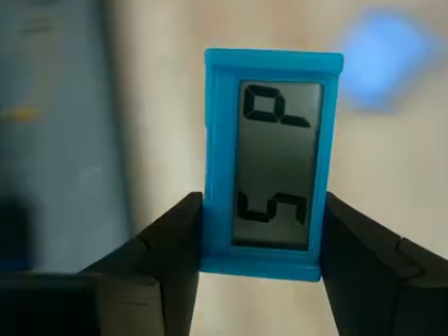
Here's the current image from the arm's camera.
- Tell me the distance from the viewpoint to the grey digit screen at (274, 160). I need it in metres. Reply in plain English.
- The camera is 0.088 m from the grey digit screen at (274, 160).
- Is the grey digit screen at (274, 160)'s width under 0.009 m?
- no
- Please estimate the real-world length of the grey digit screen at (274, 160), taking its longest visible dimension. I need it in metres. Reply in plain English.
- I'd put the grey digit screen at (274, 160) at 0.043 m.
